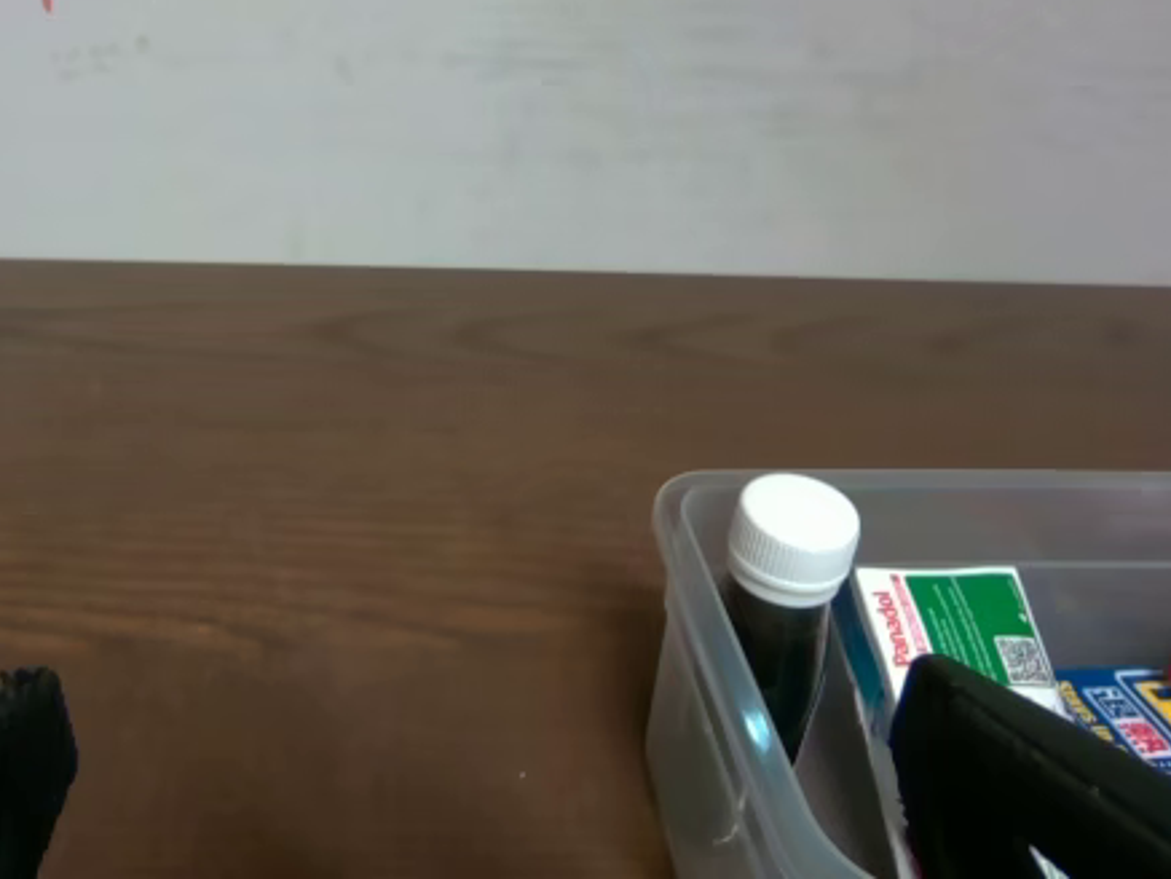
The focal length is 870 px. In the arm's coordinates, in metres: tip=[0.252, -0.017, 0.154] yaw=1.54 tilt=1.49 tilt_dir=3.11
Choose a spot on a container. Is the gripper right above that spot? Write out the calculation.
Container: pixel (1137, 548)
Spot straight below the gripper: below the image
Error right in the image ~ 0.220 m
Error up in the image ~ 0.147 m
Image right, in the arm's axes = (cos(yaw), sin(yaw)) = (cos(1.54), sin(1.54)) = (0.031, 1.000)
Image up, in the arm's axes = (-sin(yaw), cos(yaw)) = (-1.000, 0.031)
Move = error right * image right + error up * image up = 0.220 * (0.031, 1.000) + 0.147 * (-1.000, 0.031) = (-0.140, 0.225) m
Goal = tip + move = (0.252, -0.017) + (-0.140, 0.225) = (0.112, 0.208) m
Length of the move = sqrt((-0.140)**2 + 0.225**2) = 0.265 m
Lined up (within 0.02 m)? 0.265 >= 0.02, so no
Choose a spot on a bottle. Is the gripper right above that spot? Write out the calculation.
Bottle: pixel (797, 521)
Spot straight below the gripper: below the image
Error right in the image ~ 0.086 m
Error up in the image ~ 0.103 m
Image right, in the arm's axes = (cos(yaw), sin(yaw)) = (cos(1.54), sin(1.54)) = (0.031, 1.000)
Image up, in the arm's axes = (-sin(yaw), cos(yaw)) = (-1.000, 0.031)
Move = error right * image right + error up * image up = 0.086 * (0.031, 1.000) + 0.103 * (-1.000, 0.031) = (-0.100, 0.089) m
Goal = tip + move = (0.252, -0.017) + (-0.100, 0.089) = (0.152, 0.072) m
Length of the move = sqrt((-0.100)**2 + 0.089**2) = 0.134 m
Lined up (within 0.02 m)? 0.134 >= 0.02, so no
